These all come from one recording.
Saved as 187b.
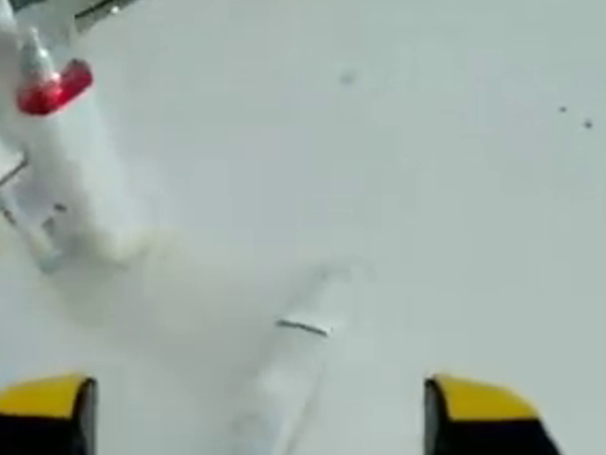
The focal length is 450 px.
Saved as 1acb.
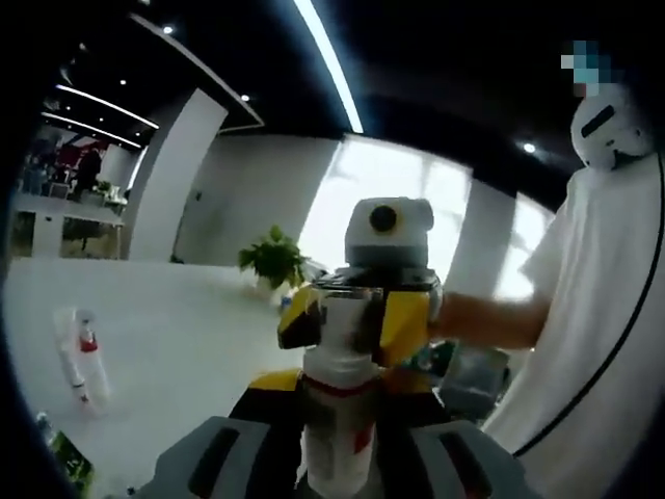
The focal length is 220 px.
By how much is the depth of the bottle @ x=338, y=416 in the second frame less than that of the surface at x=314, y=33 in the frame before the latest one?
40.8 cm

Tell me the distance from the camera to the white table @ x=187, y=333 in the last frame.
51.4 cm

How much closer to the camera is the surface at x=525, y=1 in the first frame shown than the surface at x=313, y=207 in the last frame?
196.8 cm

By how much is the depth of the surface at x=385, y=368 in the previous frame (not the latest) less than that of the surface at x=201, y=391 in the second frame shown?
12.8 cm

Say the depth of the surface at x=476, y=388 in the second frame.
109.7 cm

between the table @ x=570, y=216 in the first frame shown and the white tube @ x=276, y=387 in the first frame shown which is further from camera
the table

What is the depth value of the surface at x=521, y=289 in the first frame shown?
23.6 cm

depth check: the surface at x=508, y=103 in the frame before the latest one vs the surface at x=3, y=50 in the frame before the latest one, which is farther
the surface at x=508, y=103 in the frame before the latest one

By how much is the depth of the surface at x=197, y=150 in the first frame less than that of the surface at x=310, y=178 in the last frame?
217.8 cm

